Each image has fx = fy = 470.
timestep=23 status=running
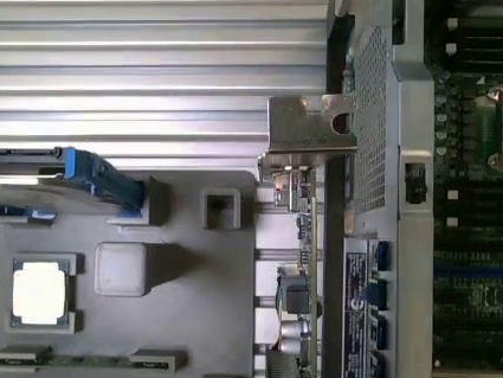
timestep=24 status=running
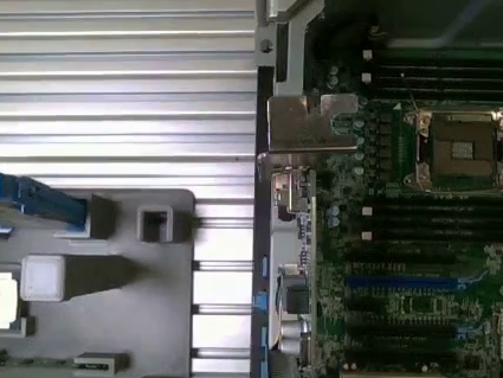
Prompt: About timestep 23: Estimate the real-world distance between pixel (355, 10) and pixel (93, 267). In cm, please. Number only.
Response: 28.7

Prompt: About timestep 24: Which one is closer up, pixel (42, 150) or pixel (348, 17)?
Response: pixel (348, 17)

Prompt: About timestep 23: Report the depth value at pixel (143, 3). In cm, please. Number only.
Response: 42.1

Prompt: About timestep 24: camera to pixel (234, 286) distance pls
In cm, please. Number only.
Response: 42.1

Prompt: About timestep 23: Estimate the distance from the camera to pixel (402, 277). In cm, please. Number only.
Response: 21.6

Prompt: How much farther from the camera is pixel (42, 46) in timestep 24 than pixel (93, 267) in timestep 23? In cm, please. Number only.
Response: 7.7

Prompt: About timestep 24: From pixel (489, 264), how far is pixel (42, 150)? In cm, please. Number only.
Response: 42.0

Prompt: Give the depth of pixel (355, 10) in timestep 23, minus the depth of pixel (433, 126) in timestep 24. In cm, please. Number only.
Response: -6.4

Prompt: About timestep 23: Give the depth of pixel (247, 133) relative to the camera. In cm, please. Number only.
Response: 40.5

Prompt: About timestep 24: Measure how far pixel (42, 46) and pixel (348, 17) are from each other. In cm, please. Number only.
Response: 29.3

